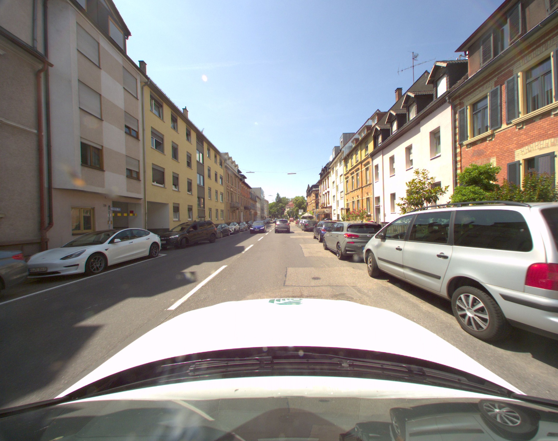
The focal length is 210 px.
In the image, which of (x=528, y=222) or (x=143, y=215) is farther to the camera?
(x=143, y=215)

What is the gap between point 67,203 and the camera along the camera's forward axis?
31.4 feet

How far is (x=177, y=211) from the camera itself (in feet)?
65.2

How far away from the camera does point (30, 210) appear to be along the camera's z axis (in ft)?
26.9

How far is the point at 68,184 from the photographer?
9314 millimetres

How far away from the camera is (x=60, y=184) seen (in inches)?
360

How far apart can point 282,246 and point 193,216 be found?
1472cm

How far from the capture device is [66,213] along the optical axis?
376 inches

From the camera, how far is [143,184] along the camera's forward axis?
48.3 ft

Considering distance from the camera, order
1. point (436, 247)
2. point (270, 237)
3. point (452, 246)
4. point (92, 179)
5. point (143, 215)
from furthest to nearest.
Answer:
point (270, 237) → point (143, 215) → point (92, 179) → point (436, 247) → point (452, 246)

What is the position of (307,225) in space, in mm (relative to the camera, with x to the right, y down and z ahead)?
(3007, 773, 25559)

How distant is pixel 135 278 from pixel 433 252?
729 cm

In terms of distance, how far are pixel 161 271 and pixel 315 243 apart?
909cm

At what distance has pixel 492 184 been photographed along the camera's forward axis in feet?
29.7

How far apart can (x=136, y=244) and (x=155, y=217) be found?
10776 mm

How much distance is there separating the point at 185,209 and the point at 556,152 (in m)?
23.8

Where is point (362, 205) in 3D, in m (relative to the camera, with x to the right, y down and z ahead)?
(9.48, -1.63, 24.86)

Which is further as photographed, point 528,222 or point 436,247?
point 436,247

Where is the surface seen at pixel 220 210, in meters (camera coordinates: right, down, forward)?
(-9.78, -1.43, 32.62)

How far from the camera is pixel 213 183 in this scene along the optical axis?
29.7m

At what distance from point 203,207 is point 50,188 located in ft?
57.4

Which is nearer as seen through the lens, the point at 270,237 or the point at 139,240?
the point at 139,240

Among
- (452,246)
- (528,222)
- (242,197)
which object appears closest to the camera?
(528,222)
